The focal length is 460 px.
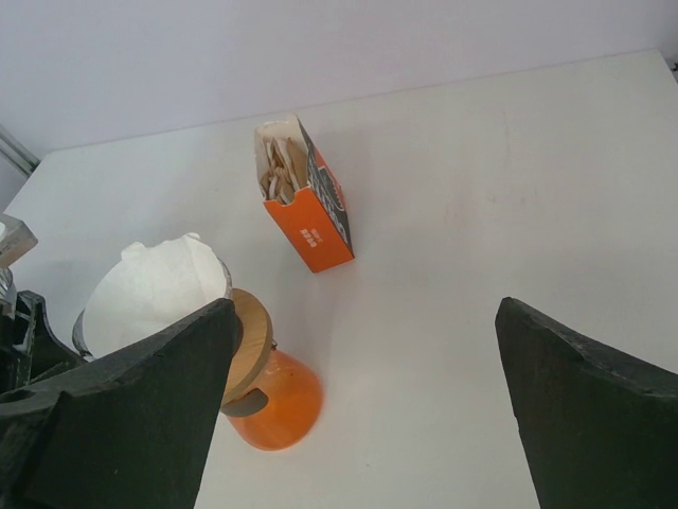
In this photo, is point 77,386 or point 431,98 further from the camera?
point 431,98

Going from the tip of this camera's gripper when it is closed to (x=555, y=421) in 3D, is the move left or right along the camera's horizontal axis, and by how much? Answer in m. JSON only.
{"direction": "right", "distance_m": 0.040}

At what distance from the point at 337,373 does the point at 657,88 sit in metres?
0.55

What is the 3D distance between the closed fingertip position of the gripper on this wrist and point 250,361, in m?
0.21

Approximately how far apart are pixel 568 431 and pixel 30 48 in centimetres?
94.2

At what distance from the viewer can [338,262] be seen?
0.54 metres

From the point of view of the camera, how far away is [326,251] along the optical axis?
0.53 m

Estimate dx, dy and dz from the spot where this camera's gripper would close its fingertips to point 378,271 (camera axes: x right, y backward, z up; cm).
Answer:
(3.7, -37.6, -0.3)

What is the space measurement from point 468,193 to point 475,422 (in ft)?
0.91

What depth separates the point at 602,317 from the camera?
0.41 metres

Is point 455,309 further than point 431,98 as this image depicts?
No

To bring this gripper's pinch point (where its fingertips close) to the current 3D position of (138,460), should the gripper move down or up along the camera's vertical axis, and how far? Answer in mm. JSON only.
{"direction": "down", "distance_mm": 21}

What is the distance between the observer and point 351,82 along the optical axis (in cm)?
73.1

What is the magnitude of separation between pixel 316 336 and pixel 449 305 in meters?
0.15

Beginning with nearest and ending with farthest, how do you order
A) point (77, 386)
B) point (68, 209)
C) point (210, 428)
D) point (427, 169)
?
point (77, 386), point (210, 428), point (427, 169), point (68, 209)

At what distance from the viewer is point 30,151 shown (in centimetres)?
96.0

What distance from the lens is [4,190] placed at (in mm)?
944

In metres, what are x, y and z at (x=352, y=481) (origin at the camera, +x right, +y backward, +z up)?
(0.012, -0.398, -0.199)

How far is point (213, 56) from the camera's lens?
2.395 ft

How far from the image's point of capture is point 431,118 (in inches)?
26.07

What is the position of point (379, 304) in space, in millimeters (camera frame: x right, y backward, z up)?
(45, -498, -55)

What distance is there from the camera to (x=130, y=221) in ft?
2.39

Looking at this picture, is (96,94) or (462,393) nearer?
(462,393)

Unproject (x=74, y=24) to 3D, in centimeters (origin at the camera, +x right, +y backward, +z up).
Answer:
(-40.3, -72.3, 35.1)

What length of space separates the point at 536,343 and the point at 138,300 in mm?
281

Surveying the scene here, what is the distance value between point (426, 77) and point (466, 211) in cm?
27.9

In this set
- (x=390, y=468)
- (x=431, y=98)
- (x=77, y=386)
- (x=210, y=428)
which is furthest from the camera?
(x=431, y=98)
